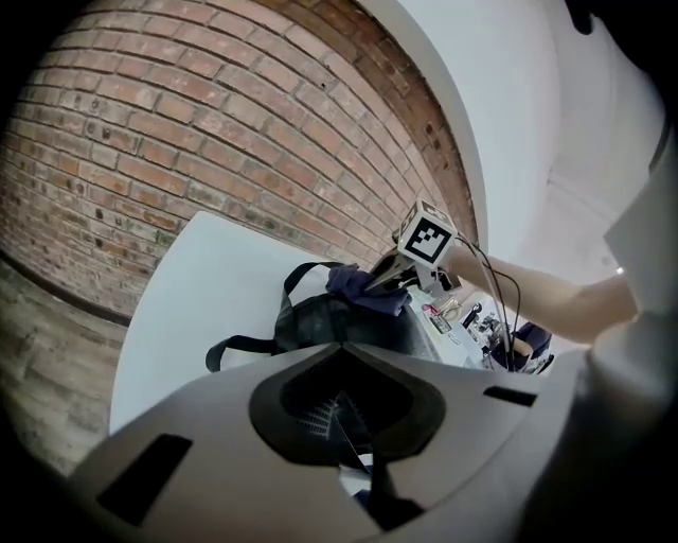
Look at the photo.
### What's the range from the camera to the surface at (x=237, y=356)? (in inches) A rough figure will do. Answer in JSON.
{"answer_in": 7}

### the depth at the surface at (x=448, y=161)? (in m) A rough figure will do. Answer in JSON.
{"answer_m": 0.53}

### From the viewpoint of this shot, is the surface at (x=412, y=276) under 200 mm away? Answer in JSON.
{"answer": false}

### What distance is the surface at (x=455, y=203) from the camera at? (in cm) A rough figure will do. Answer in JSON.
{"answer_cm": 71}

